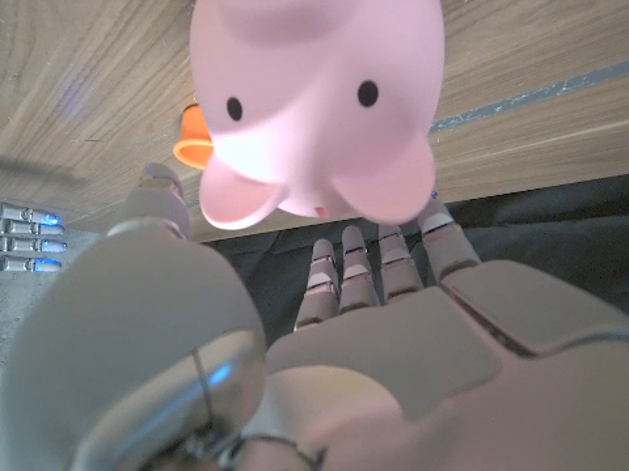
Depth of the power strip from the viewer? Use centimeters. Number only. Not in the image.
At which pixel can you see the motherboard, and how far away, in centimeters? No motherboard in view.
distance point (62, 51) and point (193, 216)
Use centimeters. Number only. 44.3
